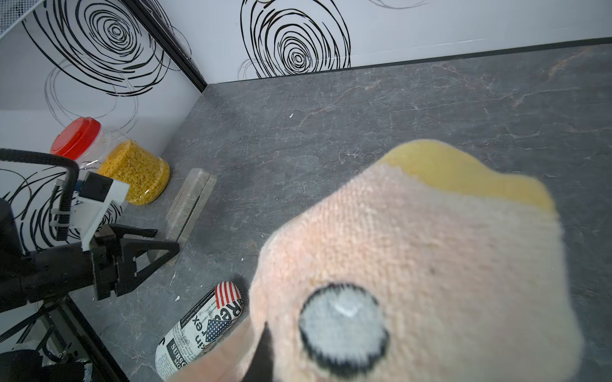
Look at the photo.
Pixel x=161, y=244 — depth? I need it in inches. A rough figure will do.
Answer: about 12 in
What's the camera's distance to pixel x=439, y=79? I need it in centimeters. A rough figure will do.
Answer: about 40 cm
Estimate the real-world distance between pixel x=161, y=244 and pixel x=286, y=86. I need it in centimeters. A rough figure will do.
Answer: about 46 cm
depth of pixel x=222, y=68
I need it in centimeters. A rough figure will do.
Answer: about 73 cm
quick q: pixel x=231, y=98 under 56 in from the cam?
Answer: yes
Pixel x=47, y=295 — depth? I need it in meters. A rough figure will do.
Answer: about 0.25 m
